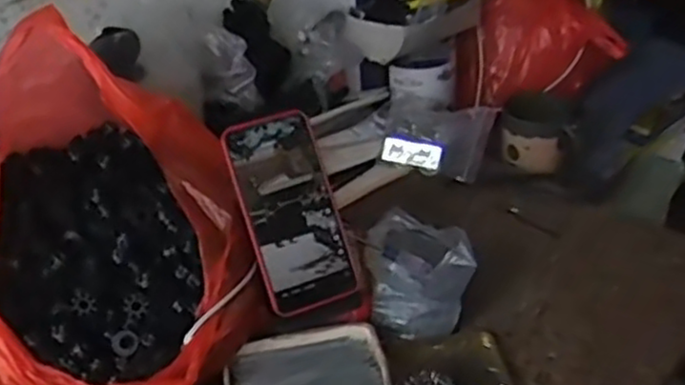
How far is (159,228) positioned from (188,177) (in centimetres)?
5.2

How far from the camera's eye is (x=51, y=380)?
19.86 inches

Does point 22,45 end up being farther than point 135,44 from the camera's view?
No

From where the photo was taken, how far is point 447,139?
34.45 inches

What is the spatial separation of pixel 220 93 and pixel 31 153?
0.277 meters

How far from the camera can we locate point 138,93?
0.588 metres

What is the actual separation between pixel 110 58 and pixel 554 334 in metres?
0.503

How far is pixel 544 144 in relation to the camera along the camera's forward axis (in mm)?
903

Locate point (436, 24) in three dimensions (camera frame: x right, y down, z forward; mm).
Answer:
(120, -215, 914)

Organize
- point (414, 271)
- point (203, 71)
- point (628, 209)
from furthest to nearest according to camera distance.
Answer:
point (628, 209) > point (203, 71) > point (414, 271)

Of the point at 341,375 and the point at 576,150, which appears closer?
the point at 341,375

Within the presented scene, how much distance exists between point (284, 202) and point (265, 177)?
0.086ft

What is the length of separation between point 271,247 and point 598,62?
2.083 ft

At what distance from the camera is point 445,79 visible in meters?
0.974

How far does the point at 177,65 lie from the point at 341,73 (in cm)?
25.4

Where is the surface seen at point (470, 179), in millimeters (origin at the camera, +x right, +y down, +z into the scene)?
(151, -15, 845)

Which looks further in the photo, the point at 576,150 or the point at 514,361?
the point at 576,150

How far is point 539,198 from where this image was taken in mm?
800

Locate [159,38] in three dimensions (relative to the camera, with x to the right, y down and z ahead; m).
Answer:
(-0.201, -0.170, 0.789)

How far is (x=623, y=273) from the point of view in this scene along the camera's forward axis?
0.700 metres

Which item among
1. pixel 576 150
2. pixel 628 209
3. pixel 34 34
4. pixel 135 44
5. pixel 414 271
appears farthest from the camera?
pixel 628 209

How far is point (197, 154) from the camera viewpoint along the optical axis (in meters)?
0.629

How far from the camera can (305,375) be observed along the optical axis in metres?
0.595
